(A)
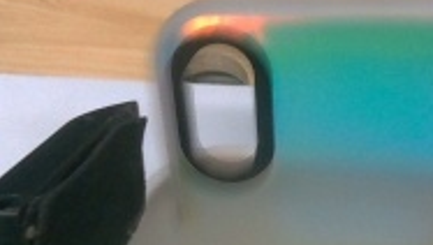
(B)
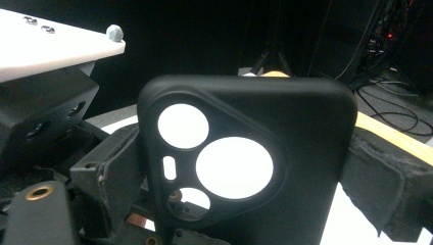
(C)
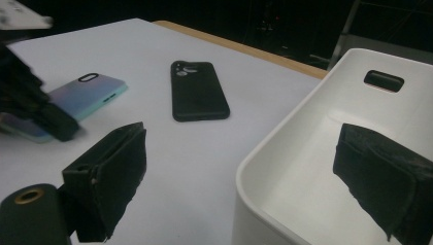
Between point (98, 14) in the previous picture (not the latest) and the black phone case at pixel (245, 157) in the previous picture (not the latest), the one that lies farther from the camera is point (98, 14) in the previous picture (not the latest).
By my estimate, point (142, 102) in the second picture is 8.1 centimeters from the camera.
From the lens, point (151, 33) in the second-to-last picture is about 104.0 centimeters away.
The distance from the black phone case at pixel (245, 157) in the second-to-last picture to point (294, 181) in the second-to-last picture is 2.1 centimeters.
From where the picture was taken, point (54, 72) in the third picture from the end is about 30.1 centimeters away.
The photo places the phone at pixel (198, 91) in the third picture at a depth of 33.4 centimeters.
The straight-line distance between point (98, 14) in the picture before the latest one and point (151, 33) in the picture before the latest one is 23.2 centimeters.
